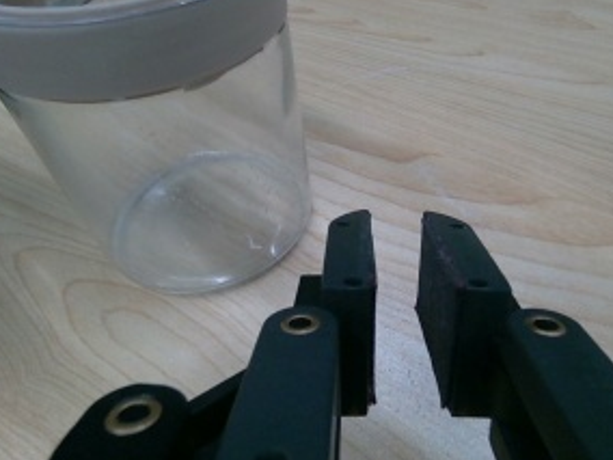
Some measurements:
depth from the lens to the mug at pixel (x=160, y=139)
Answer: About 11.7 centimeters
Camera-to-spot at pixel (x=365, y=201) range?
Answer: About 18.5 centimeters
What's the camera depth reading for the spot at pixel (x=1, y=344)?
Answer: About 15.9 centimeters
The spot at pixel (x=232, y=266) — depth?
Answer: About 15.5 centimeters
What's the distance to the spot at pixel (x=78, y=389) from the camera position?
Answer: About 14.5 centimeters
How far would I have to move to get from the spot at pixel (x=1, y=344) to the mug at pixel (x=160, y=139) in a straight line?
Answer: About 9.5 centimeters
